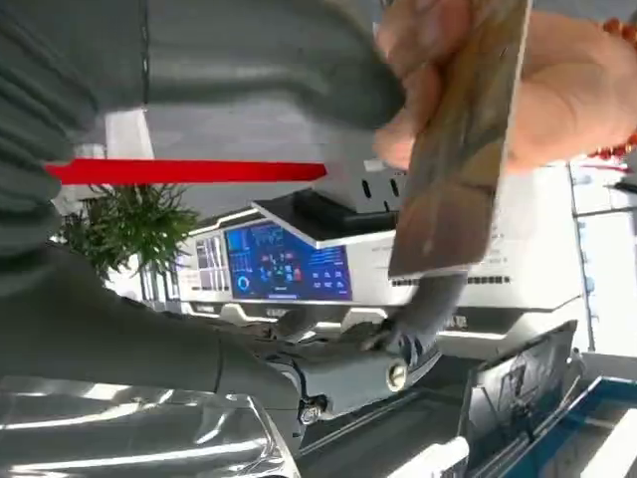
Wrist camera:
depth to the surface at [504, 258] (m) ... 4.7
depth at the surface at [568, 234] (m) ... 4.6
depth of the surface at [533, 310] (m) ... 4.5
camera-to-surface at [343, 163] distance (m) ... 1.1
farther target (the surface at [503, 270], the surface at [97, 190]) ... surface at [503, 270]
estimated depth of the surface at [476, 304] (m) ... 4.8
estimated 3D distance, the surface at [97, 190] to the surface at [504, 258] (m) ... 4.0
